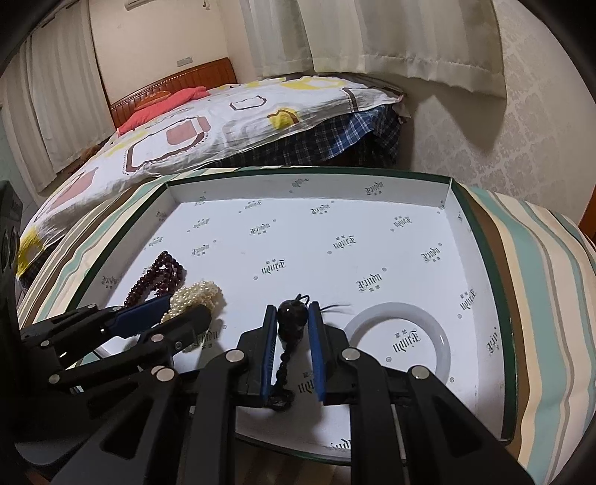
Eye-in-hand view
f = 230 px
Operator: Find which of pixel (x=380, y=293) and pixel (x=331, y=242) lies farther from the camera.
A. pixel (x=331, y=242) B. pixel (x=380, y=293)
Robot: A. pixel (x=331, y=242)
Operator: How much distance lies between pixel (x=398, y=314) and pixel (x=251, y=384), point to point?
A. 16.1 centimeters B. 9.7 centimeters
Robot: B. 9.7 centimeters
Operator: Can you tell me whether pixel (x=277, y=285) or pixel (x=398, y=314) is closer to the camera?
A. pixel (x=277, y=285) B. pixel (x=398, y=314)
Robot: B. pixel (x=398, y=314)
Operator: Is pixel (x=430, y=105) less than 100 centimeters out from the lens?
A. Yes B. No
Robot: A. Yes
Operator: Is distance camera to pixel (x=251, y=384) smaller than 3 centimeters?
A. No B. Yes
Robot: A. No
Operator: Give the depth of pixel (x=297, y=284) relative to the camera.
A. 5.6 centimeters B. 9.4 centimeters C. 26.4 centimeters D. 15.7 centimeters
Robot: D. 15.7 centimeters
